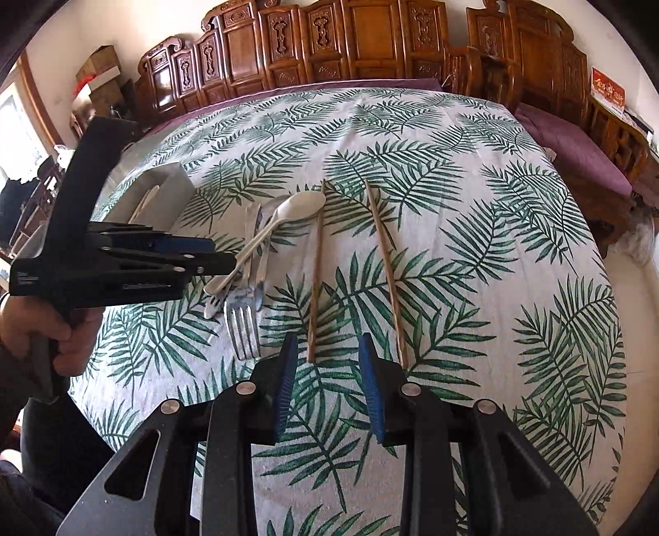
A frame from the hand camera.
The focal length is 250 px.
How much farther the white tablecloth at pixel (453, 256) is than point (255, 424) from the camera: 136 millimetres.
Looking through the camera, the chopstick at pixel (316, 276) is about 212 millimetres away.
In the real scene, the chopstick at pixel (316, 276) and point (243, 315) are separated by 69 millimetres, point to point.
Point (348, 470) is at a depth of 128 millimetres.
Of point (465, 431) and point (243, 315), the one farther from the camera is point (243, 315).
The Euclidean distance from the white tablecloth at pixel (453, 256) to point (278, 403) measures 188 millimetres.
Depth comparison of point (278, 403) and point (293, 229): the farther is point (293, 229).
